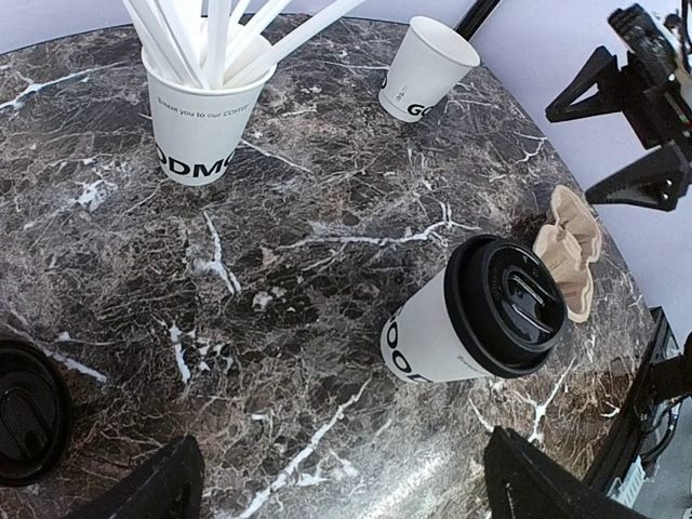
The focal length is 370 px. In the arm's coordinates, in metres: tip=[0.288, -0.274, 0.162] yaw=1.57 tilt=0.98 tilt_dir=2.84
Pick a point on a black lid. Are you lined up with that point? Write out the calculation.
Black lid: at (505, 303)
Going straight down, the gripper lands at: (252, 448)
Gap right in the image ~ 0.105 m
Gap up in the image ~ 0.069 m
Image right, in the arm's axes = (cos(yaw), sin(yaw)) = (cos(1.57), sin(1.57)) = (0.001, 1.000)
Image up, in the arm's axes = (-sin(yaw), cos(yaw)) = (-1.000, 0.001)
Move = gap right * image right + gap up * image up = 0.105 * (0.001, 1.000) + 0.069 * (-1.000, 0.001) = (-0.069, 0.105) m
New position = tip + move = (0.288, -0.274) + (-0.069, 0.105) = (0.219, -0.169) m
Distance to move = sqrt((-0.069)**2 + 0.105**2) = 0.126 m
Lined up (within 0.02 m)? 0.126 >= 0.02, so no
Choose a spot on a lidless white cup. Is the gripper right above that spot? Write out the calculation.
Lidless white cup: at (200, 123)
Going straight down, the gripper lands at: (252, 448)
Gap right in the image ~ -0.065 m
Gap up in the image ~ 0.179 m
Image right, in the arm's axes = (cos(yaw), sin(yaw)) = (cos(1.57), sin(1.57)) = (0.001, 1.000)
Image up, in the arm's axes = (-sin(yaw), cos(yaw)) = (-1.000, 0.001)
Move = gap right * image right + gap up * image up = -0.065 * (0.001, 1.000) + 0.179 * (-1.000, 0.001) = (-0.179, -0.065) m
New position = tip + move = (0.288, -0.274) + (-0.179, -0.065) = (0.109, -0.339) m
Distance to move = sqrt((-0.179)**2 + (-0.065)**2) = 0.190 m
Lined up (within 0.02 m)? 0.190 >= 0.02, so no
